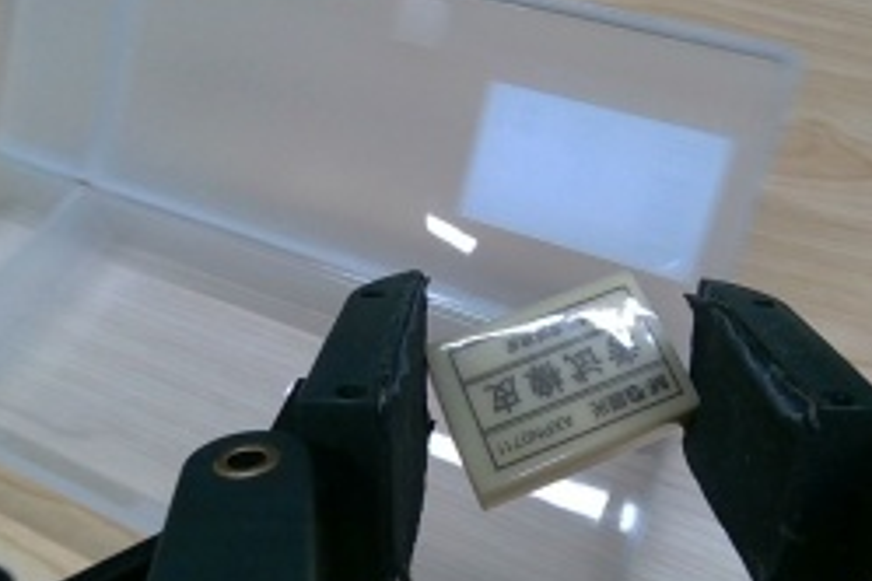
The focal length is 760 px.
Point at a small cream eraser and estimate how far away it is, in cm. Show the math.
Pixel: (604, 393)
Endpoints: (528, 308), (592, 460)
Size in the image = sqrt((592 - 528)^2 + (460 - 308)^2) = 165 px
True size: about 2.3 cm
Depth = focal length * true size / size in the image = 760 * 2.3 / 165 = 10.6 cm
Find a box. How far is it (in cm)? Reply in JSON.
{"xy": [292, 120], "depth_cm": 19.0}
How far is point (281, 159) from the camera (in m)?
0.19
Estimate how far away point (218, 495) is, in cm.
6.6
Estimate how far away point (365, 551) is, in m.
0.08
